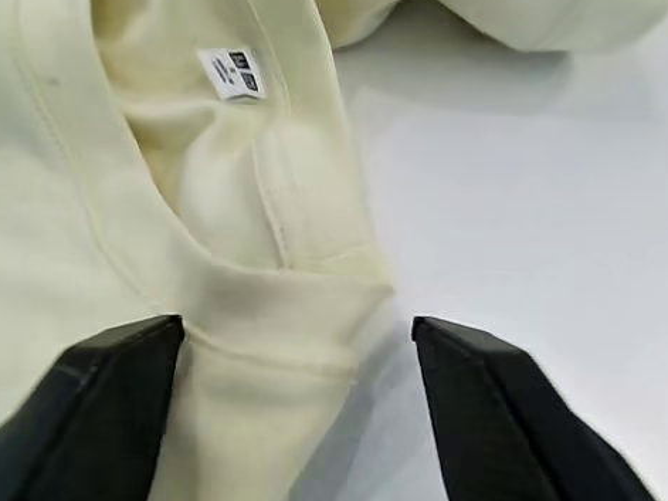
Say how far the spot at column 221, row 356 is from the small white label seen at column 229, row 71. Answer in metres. 0.090
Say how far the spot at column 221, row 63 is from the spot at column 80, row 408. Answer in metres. 0.113
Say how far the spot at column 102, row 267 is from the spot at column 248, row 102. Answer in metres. 0.064
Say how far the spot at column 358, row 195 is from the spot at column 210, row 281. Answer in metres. 0.045
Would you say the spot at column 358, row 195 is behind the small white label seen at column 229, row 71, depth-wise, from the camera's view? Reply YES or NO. NO
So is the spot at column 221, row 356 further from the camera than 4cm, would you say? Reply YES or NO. YES
